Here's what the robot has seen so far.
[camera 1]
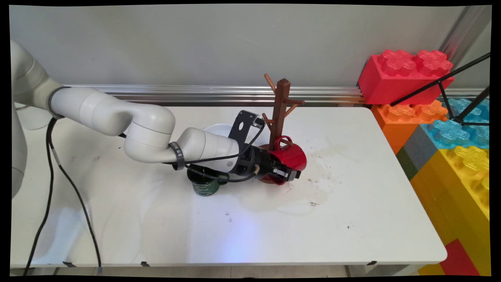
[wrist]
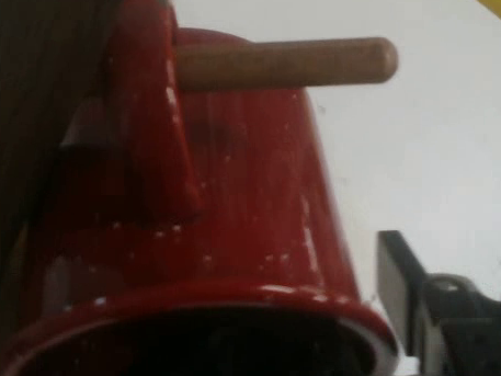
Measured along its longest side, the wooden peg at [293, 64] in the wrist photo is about 4.3 centimetres.
